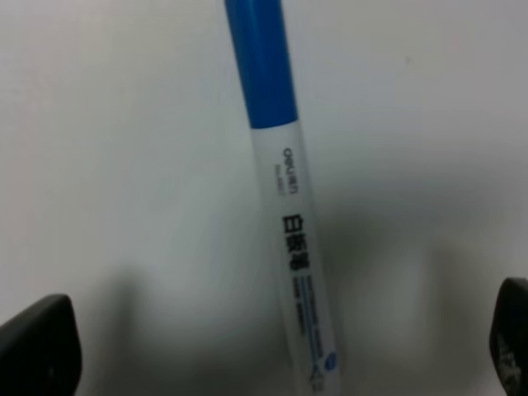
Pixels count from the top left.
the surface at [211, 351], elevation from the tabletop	0.0 cm.
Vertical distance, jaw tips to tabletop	4.3 cm.
